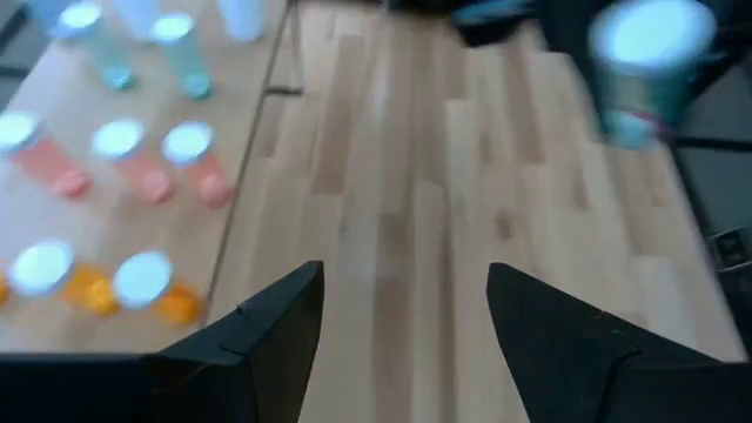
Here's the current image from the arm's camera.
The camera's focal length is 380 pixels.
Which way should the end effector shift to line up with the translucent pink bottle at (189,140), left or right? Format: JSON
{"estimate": "left"}
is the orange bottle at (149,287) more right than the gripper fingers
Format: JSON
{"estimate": false}
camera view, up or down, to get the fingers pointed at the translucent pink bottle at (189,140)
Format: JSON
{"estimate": "up"}
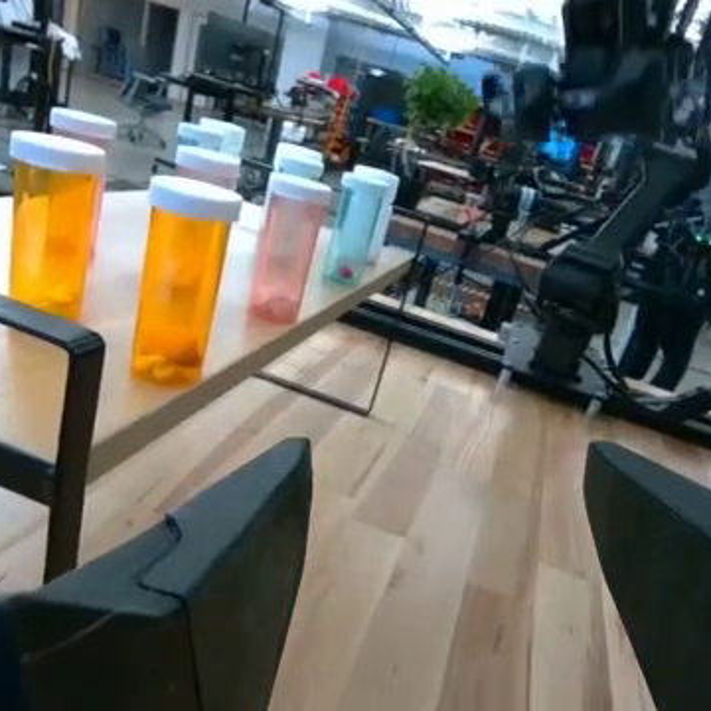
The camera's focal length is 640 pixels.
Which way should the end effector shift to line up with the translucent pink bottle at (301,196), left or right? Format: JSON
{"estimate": "left"}
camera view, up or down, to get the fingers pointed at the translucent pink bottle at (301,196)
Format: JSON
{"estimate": "up"}
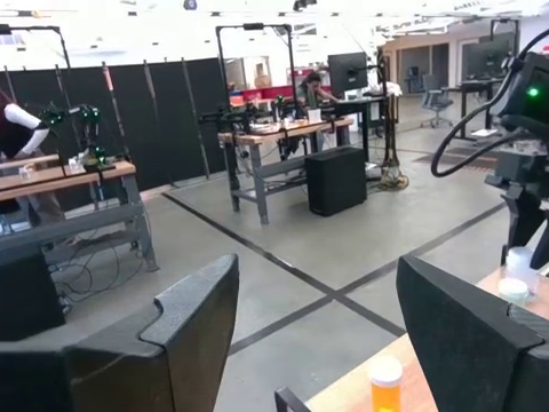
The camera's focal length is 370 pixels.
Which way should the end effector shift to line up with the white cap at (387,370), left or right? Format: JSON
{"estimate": "right"}
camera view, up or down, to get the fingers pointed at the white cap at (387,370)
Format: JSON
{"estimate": "down"}
